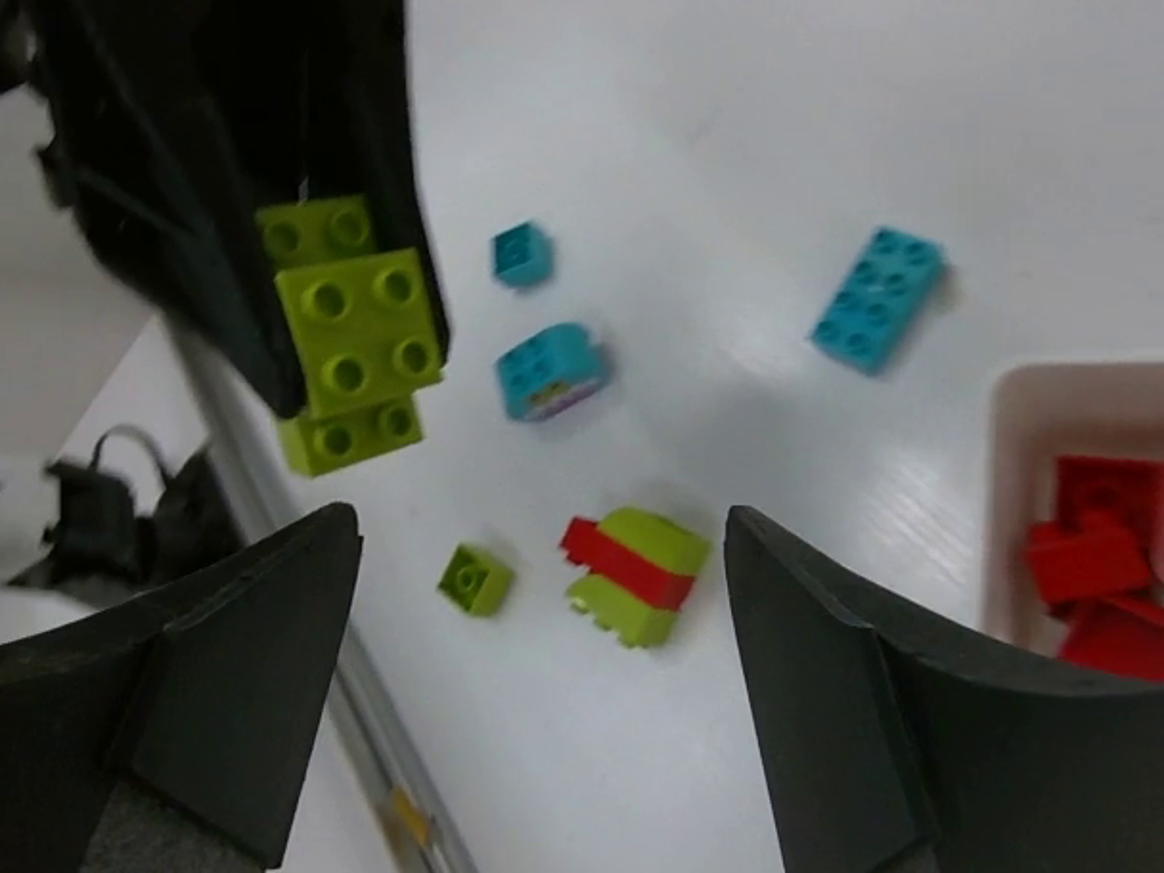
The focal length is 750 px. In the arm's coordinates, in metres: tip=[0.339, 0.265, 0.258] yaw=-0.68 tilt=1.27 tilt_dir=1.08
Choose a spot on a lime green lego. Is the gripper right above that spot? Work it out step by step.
Lime green lego: pixel (477, 581)
Spot straight below the gripper: (836, 615)
Offset right in the picture ≈ -0.192 m
Offset up in the picture ≈ 0.026 m
Picture right, in the arm's axes = (cos(yaw), sin(yaw)) = (cos(-0.68), sin(-0.68)) = (0.778, -0.629)
Picture up, in the arm's axes = (-sin(yaw), cos(yaw)) = (0.629, 0.778)
Move = offset right · picture right + offset up · picture up = -0.192 · (0.778, -0.629) + 0.026 · (0.629, 0.778) = (-0.133, 0.141) m
Goal = tip + move = (0.339, 0.265) + (-0.133, 0.141) = (0.206, 0.406) m
Length of the move = √((-0.133)² + 0.141²) = 0.194 m
Lined up (within 0.02 m)? 0.194 ≥ 0.02, so no
